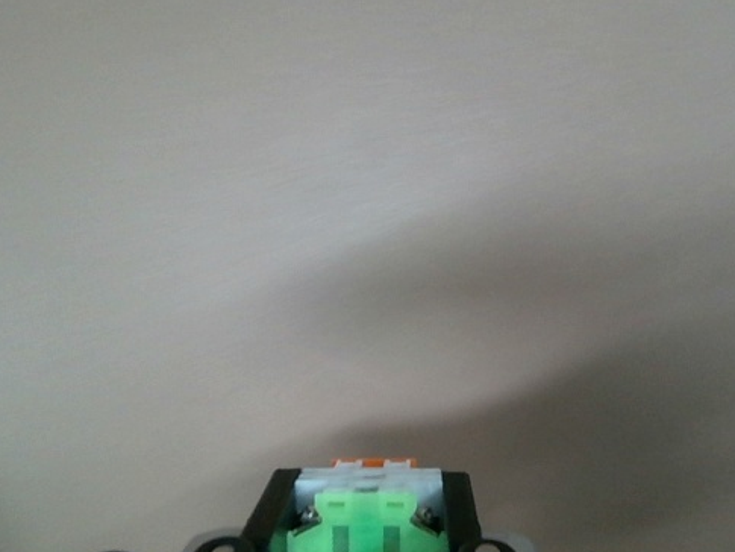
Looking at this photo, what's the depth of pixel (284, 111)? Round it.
0.20 metres
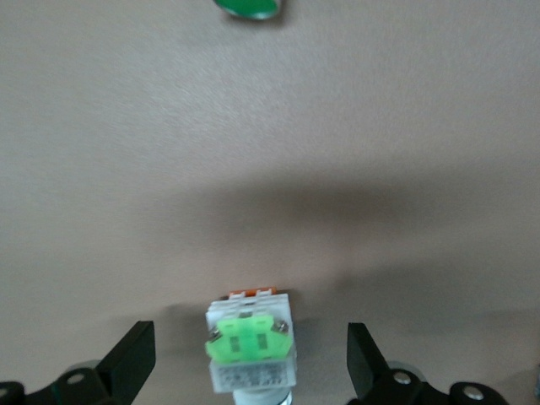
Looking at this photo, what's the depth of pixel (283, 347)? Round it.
0.14 metres
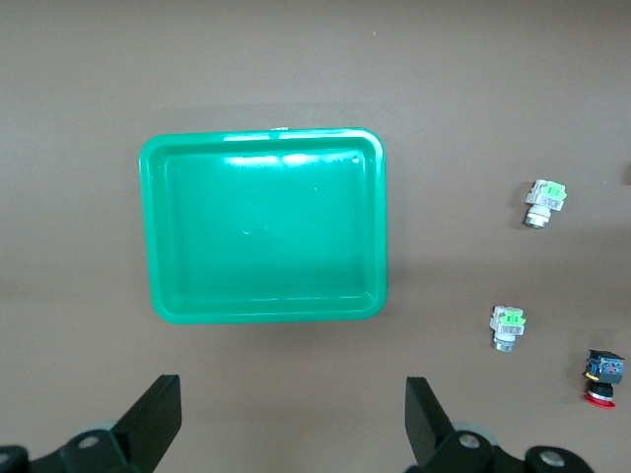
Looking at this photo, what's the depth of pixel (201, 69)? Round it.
0.53 metres
